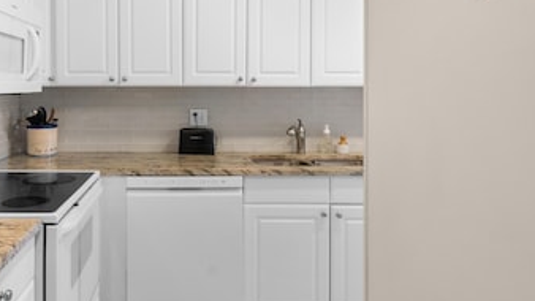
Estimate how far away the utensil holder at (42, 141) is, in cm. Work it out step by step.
Edge pixels: (26, 141), (58, 141)
Real size ≈ 18.6 cm
Apparent size = 58 - 26 = 32 px
Focal length ≈ 540 px
Distance from the camera = focal length × real size / apparent size = 540 × 18.6 / 32 = 313.9 cm
